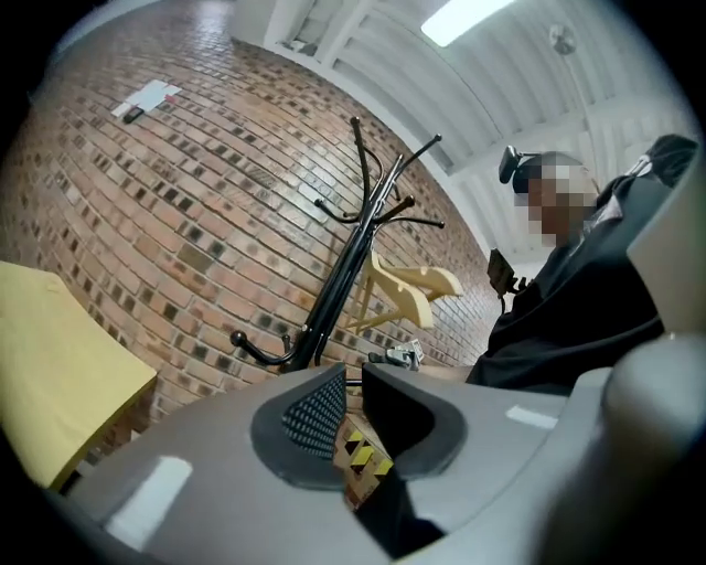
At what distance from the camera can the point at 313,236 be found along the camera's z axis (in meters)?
0.587

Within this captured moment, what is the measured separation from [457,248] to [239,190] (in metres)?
1.395

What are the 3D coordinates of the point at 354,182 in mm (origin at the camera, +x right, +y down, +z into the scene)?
(14, -461, 703)

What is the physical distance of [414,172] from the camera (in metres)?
0.967

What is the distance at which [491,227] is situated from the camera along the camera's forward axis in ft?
5.383

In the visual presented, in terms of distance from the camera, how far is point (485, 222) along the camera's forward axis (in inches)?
63.72

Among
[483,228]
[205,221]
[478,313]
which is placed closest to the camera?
[205,221]

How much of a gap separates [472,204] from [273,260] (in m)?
2.055

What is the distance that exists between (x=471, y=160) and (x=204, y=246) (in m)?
1.897

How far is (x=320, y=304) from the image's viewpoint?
0.298m

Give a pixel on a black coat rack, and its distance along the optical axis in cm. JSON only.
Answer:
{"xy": [348, 265], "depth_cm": 32.8}

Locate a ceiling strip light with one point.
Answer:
(470, 16)

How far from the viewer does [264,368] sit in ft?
1.521

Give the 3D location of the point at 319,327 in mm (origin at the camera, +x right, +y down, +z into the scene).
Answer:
(-57, 80, 287)

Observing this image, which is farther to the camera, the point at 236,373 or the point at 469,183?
the point at 469,183

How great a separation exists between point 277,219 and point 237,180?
0.204 m

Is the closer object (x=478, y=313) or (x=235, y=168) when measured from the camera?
(x=235, y=168)

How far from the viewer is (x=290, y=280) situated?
1.754 ft

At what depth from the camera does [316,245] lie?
0.589 m
